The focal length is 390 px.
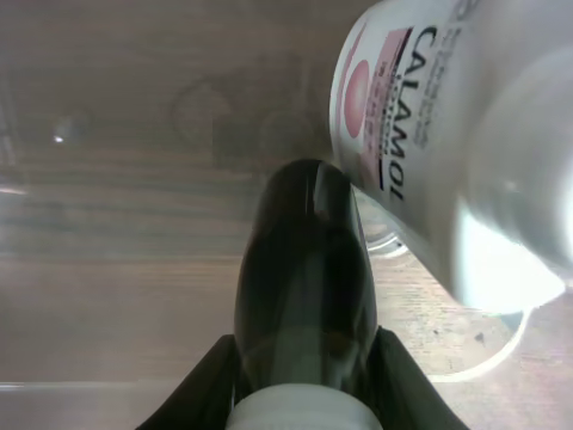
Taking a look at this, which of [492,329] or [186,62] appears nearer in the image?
[186,62]

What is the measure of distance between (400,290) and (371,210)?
4.6 centimetres

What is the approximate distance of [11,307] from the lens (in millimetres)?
181

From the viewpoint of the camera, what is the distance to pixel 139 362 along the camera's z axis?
197mm

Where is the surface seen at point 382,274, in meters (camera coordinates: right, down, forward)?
(0.046, 0.028, 0.184)

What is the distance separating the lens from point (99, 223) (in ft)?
0.550

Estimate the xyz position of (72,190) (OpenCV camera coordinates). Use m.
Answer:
(-0.090, -0.010, 0.161)

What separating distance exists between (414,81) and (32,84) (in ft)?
0.458

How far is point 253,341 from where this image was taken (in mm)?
80

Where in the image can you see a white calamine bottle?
(433, 142)

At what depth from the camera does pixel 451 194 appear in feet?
0.237

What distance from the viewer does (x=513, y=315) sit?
7.78 inches

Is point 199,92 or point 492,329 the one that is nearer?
point 199,92

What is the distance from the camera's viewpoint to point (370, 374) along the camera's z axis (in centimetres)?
8.0

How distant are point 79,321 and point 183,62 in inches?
5.17

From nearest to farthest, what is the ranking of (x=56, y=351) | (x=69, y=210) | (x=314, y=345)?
(x=314, y=345)
(x=69, y=210)
(x=56, y=351)

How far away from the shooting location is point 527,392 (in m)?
0.219
